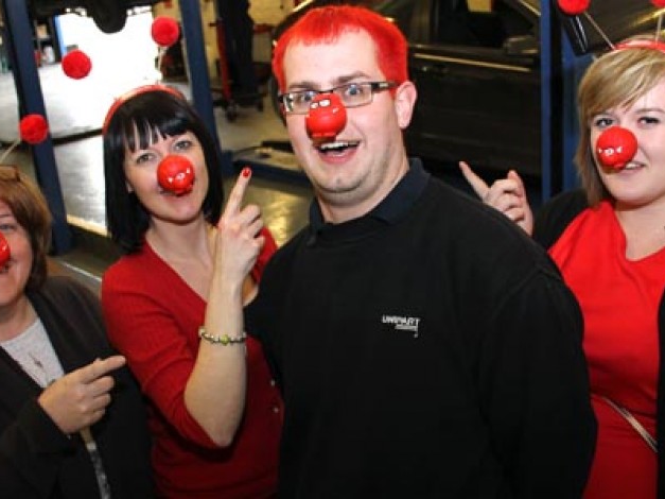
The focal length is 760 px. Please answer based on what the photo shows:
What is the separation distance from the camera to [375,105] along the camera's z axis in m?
1.32

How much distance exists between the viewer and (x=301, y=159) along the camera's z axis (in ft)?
4.51

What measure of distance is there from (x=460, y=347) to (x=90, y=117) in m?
9.09

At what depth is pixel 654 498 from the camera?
4.89 feet

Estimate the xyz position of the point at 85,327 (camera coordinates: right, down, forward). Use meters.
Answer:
(-0.60, 0.19, 1.84)

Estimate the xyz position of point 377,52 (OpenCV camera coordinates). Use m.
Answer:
(0.08, -0.34, 1.33)

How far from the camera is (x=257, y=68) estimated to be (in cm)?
1000

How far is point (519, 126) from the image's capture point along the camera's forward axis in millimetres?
4602

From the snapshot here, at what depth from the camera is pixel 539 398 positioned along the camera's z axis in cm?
120

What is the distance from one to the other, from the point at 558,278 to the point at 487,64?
12.0 feet

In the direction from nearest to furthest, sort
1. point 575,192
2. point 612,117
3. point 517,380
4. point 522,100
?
point 517,380
point 612,117
point 575,192
point 522,100

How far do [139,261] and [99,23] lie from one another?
3946 mm

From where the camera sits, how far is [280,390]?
176 cm

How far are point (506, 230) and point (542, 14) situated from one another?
179cm

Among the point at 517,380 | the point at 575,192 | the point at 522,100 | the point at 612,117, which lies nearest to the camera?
the point at 517,380

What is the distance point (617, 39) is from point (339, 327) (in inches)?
58.4

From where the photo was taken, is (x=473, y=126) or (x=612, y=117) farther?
(x=473, y=126)

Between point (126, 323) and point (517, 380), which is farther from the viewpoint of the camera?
point (126, 323)

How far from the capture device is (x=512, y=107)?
4.58 meters

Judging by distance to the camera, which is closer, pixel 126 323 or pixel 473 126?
pixel 126 323

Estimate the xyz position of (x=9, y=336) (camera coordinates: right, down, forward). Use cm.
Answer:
(-74, 20, 175)

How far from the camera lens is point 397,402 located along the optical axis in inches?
50.2

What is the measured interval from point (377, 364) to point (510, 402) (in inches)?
8.9
